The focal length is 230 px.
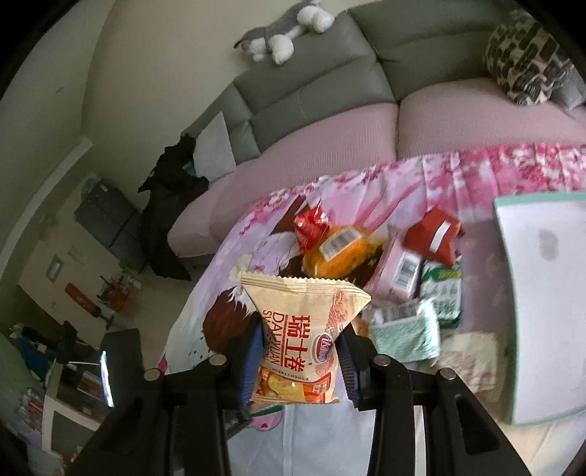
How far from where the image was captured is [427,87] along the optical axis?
1.785ft

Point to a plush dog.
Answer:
(286, 33)

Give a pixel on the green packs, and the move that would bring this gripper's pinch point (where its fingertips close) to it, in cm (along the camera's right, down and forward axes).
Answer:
(441, 293), offset (12.8, -0.6, 4.1)

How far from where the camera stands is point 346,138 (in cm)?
58.1

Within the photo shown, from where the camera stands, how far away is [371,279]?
216 mm

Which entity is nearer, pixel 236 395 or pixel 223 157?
pixel 236 395

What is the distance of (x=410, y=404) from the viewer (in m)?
0.050

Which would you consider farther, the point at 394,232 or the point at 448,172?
the point at 448,172

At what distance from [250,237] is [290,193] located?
141mm

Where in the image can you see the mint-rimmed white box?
(541, 300)

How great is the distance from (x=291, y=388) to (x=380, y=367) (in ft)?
0.211

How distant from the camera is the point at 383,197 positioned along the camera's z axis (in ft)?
1.054

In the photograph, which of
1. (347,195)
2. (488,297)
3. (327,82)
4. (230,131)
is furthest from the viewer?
(230,131)

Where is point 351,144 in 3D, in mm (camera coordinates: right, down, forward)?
(147, -311, 543)

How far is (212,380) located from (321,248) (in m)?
0.215

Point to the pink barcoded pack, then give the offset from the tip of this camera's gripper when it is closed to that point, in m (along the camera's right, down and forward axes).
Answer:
[401, 267], offset (0.101, -0.028, 0.076)

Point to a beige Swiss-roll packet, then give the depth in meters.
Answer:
[300,329], 0.094 meters

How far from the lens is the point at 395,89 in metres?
0.649

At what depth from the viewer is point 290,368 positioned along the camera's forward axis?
0.102 metres

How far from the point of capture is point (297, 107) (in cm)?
87.5

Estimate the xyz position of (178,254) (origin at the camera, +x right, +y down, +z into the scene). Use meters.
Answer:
(-0.746, -0.026, 1.286)

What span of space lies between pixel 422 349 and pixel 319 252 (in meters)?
0.158
